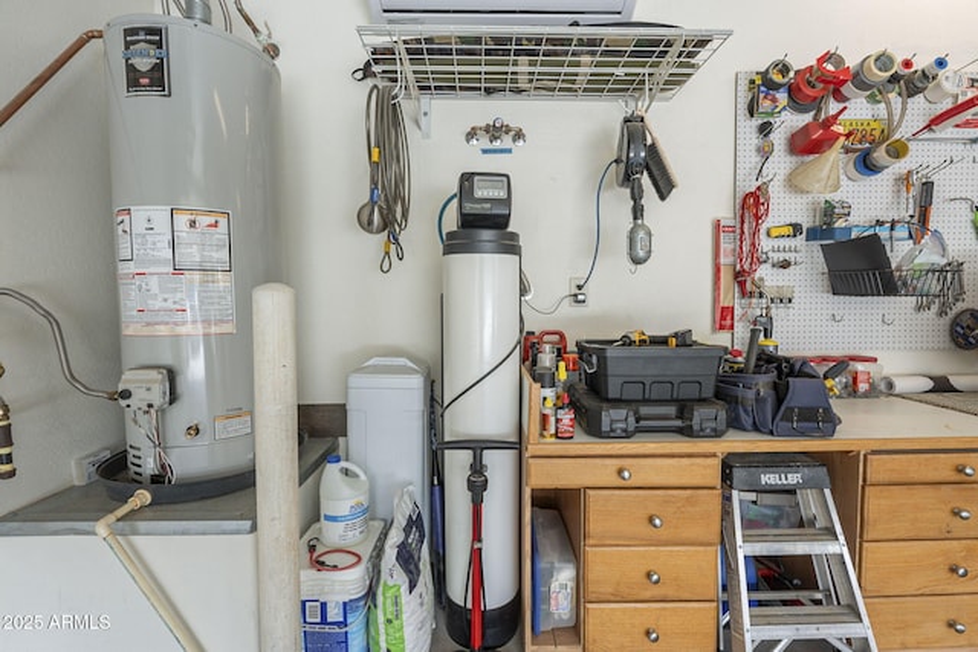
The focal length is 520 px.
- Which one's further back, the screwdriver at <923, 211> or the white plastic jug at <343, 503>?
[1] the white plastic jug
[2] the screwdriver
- 2
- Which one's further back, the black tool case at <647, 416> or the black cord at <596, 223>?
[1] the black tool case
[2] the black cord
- 2
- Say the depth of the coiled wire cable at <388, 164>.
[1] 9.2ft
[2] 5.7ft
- 2
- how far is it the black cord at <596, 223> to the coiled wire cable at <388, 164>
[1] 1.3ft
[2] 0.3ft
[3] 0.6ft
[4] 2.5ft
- 4
